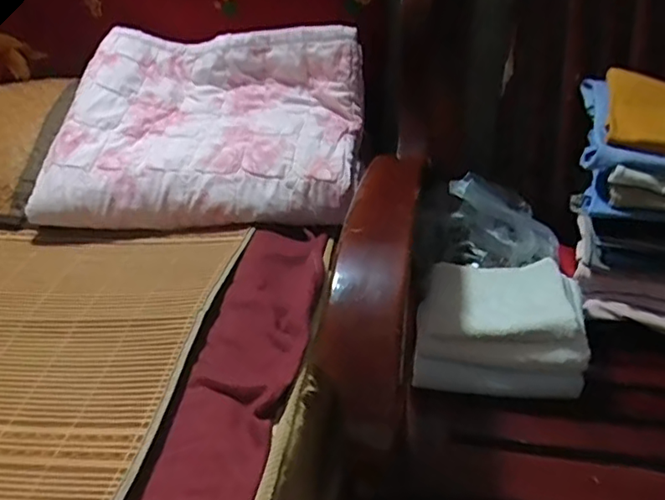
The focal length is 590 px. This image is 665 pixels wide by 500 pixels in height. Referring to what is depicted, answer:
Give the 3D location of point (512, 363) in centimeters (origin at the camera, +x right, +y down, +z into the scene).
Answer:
(20.5, 13.0, 67.0)

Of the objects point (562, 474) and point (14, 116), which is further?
point (14, 116)

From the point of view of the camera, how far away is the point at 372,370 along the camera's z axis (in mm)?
505

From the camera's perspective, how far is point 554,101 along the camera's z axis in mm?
843

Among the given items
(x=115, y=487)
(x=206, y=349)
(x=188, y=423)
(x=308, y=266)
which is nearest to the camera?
(x=115, y=487)

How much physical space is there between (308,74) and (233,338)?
1.519 ft

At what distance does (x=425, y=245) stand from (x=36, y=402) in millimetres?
555

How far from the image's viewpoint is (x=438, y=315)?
0.667 metres

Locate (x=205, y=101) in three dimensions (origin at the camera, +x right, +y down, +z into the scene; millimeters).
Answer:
(-199, -234, 922)

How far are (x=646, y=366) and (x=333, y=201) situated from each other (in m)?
0.440

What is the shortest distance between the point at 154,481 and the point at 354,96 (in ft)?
1.984

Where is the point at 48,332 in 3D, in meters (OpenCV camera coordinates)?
(-0.319, 0.093, 0.658)

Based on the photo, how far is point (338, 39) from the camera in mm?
874

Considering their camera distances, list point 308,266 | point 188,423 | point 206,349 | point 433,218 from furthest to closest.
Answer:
point 433,218
point 308,266
point 206,349
point 188,423

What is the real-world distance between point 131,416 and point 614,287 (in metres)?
0.616

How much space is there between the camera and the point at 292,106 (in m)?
0.897

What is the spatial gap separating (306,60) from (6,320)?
545mm

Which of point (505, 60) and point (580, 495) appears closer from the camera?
point (580, 495)

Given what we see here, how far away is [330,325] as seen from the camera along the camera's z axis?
503 mm

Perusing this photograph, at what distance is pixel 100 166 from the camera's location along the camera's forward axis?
2.677 ft

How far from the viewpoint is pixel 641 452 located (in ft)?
2.057

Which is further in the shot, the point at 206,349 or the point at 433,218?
the point at 433,218

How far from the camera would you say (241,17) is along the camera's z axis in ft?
3.111
